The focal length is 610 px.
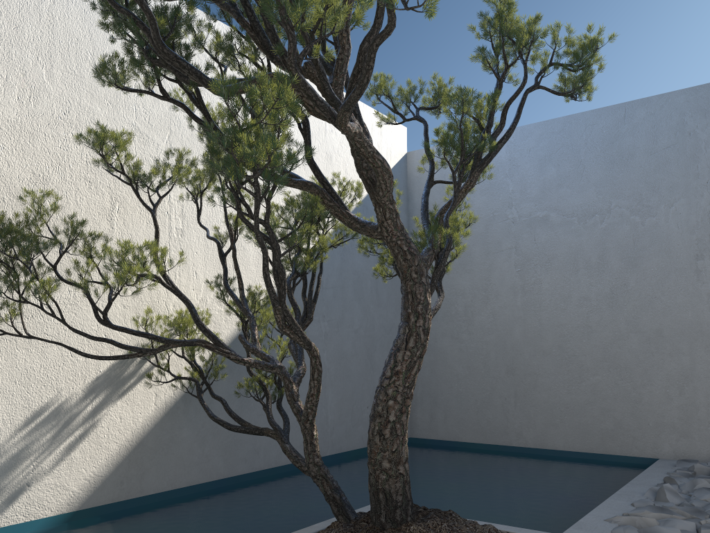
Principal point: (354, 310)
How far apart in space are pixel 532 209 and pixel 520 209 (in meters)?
0.11

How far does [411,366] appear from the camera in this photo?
2.44 meters

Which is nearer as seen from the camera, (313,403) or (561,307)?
(313,403)

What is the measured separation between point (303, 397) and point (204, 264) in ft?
4.30

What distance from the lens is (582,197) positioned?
4.99 metres

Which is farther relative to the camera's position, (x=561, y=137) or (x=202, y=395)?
(x=561, y=137)

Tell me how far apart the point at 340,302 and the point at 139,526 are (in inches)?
97.6

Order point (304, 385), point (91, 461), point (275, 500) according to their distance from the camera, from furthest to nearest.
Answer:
1. point (304, 385)
2. point (275, 500)
3. point (91, 461)

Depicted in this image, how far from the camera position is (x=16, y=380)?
9.57 ft

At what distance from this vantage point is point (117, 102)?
343 cm

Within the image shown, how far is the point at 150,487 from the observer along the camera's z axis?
3487mm

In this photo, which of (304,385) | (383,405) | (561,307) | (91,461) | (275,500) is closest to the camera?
(383,405)

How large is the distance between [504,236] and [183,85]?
11.6ft

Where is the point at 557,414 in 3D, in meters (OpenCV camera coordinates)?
(1.65, 0.85, 5.01)

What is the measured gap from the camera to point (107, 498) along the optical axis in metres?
3.26

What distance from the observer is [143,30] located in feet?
6.96

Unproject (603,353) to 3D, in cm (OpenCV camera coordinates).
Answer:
(196, 33, 483)

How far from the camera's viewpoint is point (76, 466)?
314 cm

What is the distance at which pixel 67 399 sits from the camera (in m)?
3.11

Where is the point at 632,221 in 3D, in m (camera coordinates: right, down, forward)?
(2.15, -0.69, 4.75)

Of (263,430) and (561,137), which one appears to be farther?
(561,137)

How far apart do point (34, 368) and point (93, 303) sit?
0.62 metres

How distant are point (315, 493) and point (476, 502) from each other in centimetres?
96
